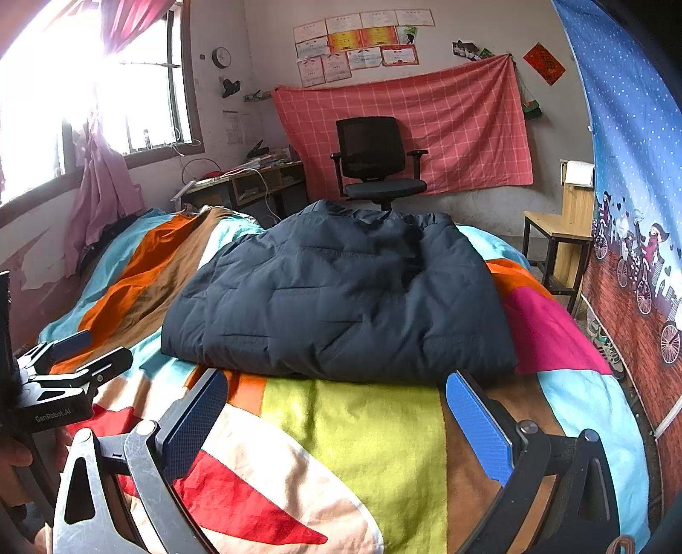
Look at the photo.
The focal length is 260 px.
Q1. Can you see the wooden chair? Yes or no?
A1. yes

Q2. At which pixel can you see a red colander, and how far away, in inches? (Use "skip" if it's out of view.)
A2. skip

